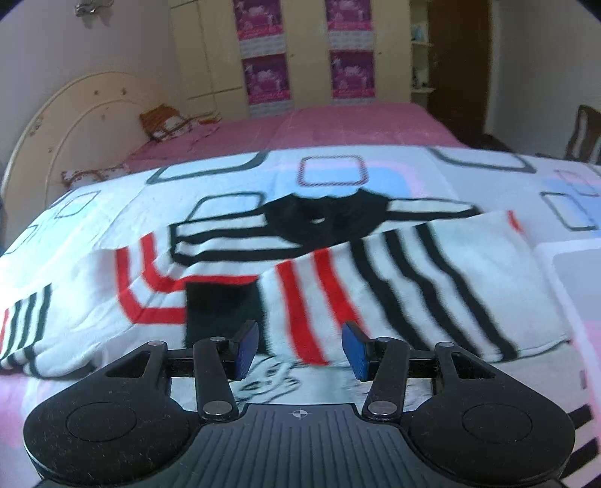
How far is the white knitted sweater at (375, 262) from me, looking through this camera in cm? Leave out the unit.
25.9

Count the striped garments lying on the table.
One

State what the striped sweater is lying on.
The striped sweater is on a table with a patterned cover.

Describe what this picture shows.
A white sweater with black and red stripes lies partly folded on a covered table in front of a black gripper, with a pink-covered bed and cupboards in the background.

